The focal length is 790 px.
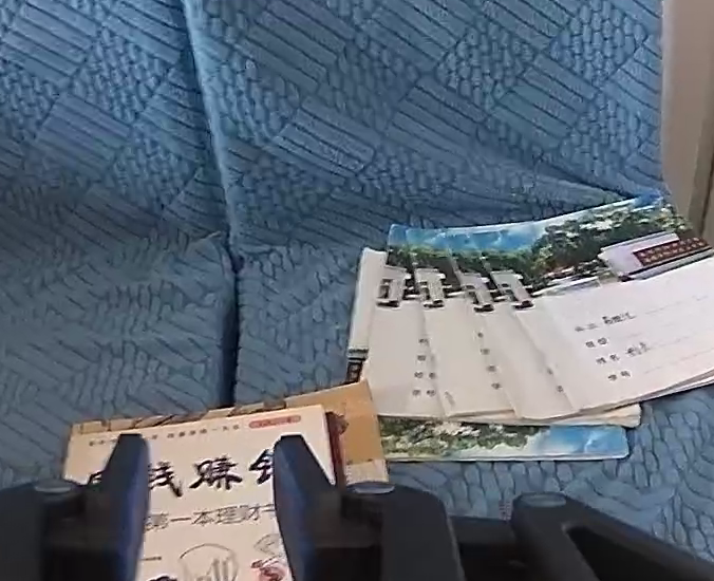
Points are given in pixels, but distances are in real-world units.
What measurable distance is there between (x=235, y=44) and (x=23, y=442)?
0.298 m

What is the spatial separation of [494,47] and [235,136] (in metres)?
0.198

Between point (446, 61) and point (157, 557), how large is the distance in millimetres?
381

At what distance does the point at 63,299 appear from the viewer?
0.566m

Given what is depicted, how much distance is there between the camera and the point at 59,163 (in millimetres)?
583

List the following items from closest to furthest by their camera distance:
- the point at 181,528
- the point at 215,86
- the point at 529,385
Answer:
the point at 181,528
the point at 529,385
the point at 215,86

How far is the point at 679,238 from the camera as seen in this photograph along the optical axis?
550mm

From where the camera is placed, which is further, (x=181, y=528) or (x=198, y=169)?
(x=198, y=169)

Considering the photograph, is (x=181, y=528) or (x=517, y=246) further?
(x=517, y=246)

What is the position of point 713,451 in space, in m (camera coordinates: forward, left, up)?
(0.410, -0.207, -0.091)

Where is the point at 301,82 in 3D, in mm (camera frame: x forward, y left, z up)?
(527, 36, 143)

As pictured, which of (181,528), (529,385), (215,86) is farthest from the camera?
(215,86)

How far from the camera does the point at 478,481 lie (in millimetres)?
413

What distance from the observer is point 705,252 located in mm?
533

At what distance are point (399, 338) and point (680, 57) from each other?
39.6 cm

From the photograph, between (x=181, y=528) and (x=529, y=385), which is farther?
(x=529, y=385)

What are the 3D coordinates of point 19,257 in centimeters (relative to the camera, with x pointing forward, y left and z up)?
(61.0, 28.0, 2.7)

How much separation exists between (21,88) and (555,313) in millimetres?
421

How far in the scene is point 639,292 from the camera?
50.9 centimetres

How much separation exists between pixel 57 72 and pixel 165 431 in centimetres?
29.6

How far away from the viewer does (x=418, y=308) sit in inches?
20.69

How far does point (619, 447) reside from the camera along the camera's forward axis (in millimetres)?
419

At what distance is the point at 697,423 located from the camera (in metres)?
0.420
